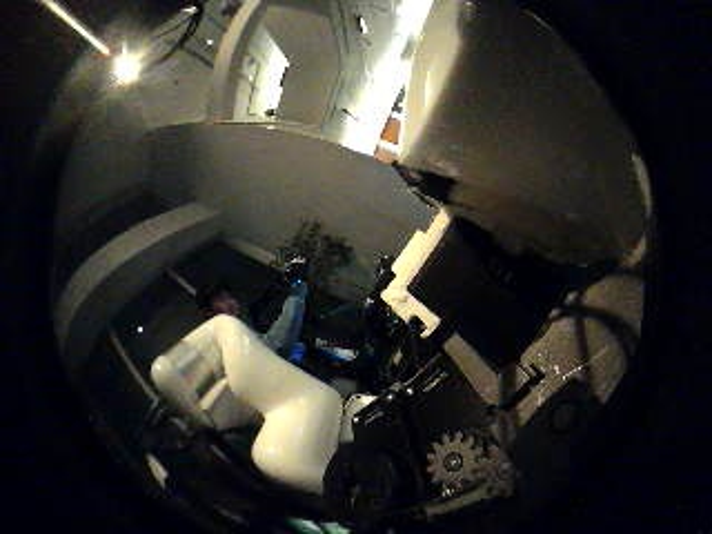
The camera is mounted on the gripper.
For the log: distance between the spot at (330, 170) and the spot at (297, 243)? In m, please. 1.03
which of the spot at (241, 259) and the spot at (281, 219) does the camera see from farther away spot at (241, 259)
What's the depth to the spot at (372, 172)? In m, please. 1.71
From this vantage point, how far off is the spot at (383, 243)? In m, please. 2.10
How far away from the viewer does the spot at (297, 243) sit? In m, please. 2.20
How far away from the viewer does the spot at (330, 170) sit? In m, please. 1.78
